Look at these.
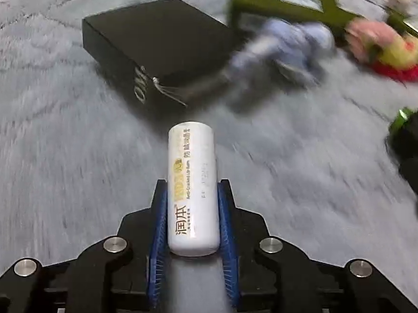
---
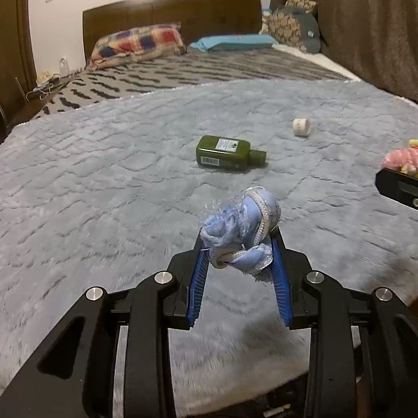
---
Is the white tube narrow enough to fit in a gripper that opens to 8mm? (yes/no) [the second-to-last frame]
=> no
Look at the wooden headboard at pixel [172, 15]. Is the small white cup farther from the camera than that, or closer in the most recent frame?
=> closer
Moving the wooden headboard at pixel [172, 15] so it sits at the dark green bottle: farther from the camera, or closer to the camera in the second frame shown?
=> closer
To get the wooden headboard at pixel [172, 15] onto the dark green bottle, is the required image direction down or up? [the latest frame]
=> down
